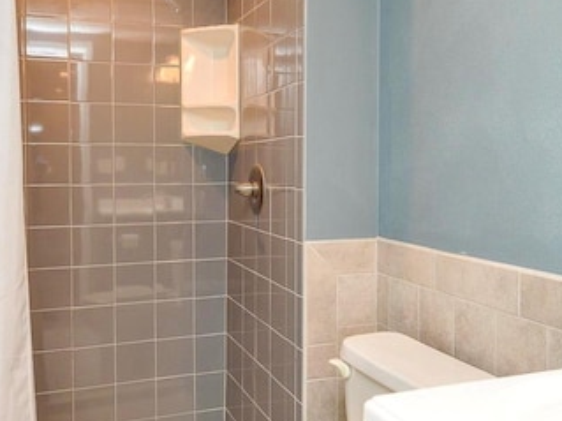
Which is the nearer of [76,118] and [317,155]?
[317,155]

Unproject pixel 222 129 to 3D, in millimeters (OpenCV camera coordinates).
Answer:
(-209, -297, 2403)

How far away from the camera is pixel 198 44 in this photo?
2.44 metres

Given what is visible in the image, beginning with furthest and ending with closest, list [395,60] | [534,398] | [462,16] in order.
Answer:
[395,60], [462,16], [534,398]

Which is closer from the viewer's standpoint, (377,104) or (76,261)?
(377,104)

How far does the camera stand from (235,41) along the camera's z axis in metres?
2.41

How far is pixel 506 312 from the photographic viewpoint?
1254mm

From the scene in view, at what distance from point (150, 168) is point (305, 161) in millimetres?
962

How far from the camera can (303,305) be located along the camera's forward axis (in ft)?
5.81

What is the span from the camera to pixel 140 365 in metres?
2.56

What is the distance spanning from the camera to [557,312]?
44.0 inches

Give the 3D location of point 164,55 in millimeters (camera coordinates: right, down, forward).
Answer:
(-442, -598, 2558)

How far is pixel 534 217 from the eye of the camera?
1.19 m

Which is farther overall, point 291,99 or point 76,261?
point 76,261

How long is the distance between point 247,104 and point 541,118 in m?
1.28

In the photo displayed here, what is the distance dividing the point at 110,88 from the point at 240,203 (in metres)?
0.65

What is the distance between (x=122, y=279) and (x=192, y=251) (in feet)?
0.95

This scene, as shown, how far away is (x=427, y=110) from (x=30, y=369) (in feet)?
3.57

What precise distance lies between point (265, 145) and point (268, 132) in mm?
55

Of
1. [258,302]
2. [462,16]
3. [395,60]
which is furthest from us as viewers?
[258,302]

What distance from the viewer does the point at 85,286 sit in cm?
249

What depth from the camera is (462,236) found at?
1416mm

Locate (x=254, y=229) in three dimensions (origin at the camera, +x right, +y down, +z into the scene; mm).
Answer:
(-88, 69, 2246)
